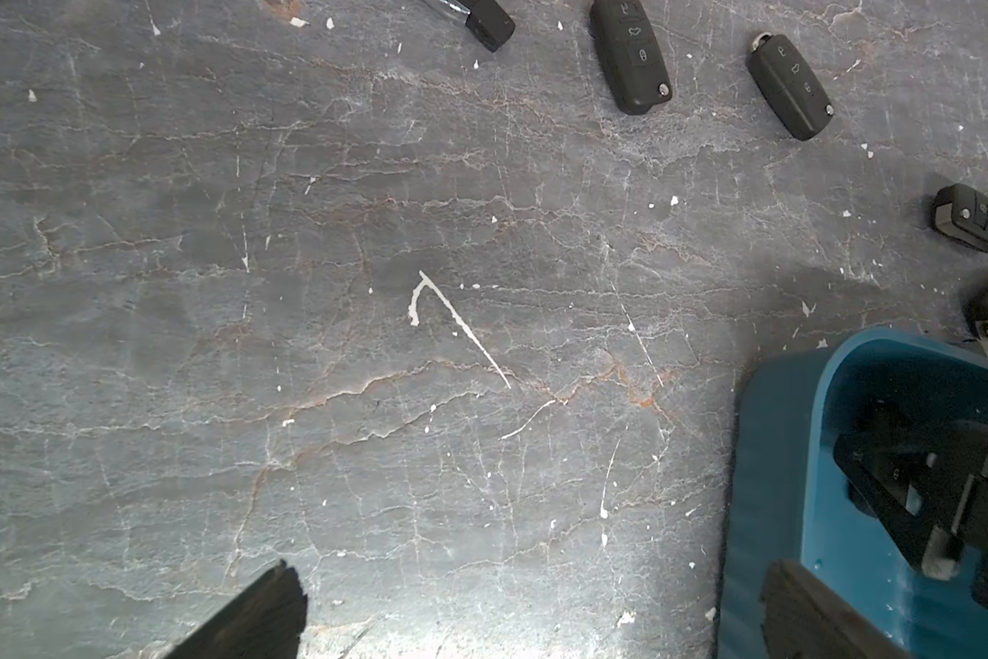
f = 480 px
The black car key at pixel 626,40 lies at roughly 266 millimetres from the camera.
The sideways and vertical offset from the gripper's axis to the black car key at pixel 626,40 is 52 millimetres right and 101 millimetres up.
